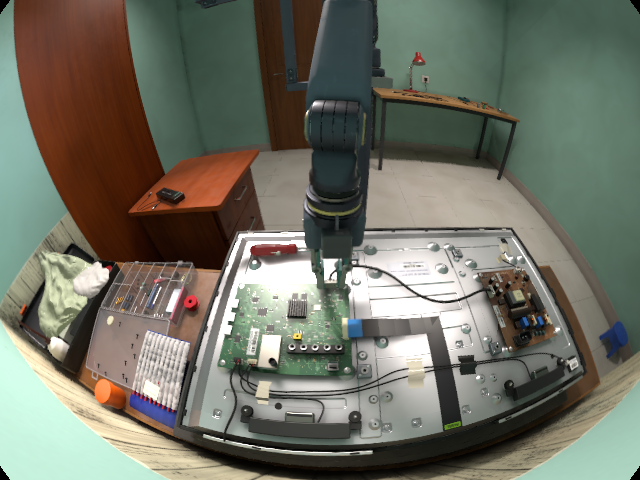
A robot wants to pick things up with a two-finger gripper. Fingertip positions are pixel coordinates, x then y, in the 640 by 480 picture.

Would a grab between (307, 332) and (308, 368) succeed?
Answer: Yes

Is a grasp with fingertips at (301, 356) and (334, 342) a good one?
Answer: No

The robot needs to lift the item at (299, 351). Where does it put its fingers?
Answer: [[317, 334], [318, 366]]

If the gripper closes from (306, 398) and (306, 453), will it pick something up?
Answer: Yes

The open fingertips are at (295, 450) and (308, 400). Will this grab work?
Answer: Yes

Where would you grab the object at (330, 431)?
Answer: [[299, 446], [301, 404]]

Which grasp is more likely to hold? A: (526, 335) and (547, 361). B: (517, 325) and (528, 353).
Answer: B

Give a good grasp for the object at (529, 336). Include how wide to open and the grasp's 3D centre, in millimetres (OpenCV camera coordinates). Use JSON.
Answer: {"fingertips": [[517, 329], [524, 350]], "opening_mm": 41, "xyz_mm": [324, 161, 258]}

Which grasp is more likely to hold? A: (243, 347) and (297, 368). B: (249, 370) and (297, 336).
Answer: A

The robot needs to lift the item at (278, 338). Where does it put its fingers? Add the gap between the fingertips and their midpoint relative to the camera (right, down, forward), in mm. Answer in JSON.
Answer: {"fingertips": [[247, 351], [287, 370]], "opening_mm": 63, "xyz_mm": [-72, 163, 284]}

